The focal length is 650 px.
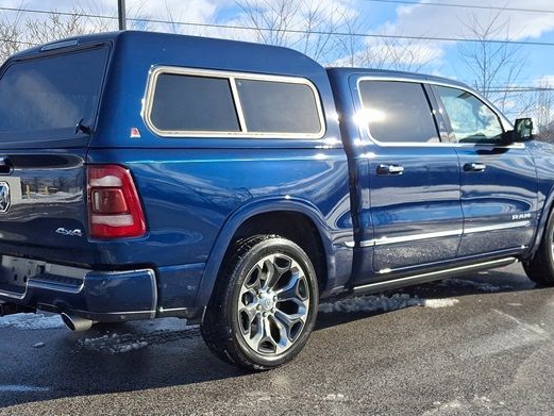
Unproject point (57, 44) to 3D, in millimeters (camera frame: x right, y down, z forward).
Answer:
(-1338, -1000, 3962)

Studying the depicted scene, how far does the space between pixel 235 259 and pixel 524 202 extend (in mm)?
3093

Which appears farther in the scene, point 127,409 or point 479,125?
point 479,125

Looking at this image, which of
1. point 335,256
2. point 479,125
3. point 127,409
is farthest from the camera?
point 479,125

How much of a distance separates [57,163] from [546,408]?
9.35 ft

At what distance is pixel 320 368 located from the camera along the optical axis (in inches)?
158

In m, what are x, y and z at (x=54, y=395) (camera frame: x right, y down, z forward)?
(-1.23, 1.04, 3.58)

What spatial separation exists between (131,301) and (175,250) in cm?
35

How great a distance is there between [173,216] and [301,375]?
1273 millimetres

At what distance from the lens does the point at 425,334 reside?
4708 mm

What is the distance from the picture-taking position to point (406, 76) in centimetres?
511

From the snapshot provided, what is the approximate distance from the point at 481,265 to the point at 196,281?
2.86 meters

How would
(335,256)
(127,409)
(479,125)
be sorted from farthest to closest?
(479,125)
(335,256)
(127,409)

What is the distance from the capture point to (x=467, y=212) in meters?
5.14

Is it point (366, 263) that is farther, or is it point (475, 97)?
point (475, 97)

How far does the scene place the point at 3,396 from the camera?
3562mm

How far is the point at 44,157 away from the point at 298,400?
1.88 meters

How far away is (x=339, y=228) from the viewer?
4.27 meters

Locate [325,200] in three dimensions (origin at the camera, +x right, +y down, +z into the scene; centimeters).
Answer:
(31, -5, 417)

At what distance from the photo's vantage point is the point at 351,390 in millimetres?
3632

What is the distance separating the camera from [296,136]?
4.16 meters

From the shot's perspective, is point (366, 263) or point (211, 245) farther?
point (366, 263)

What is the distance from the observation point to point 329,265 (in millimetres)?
4260
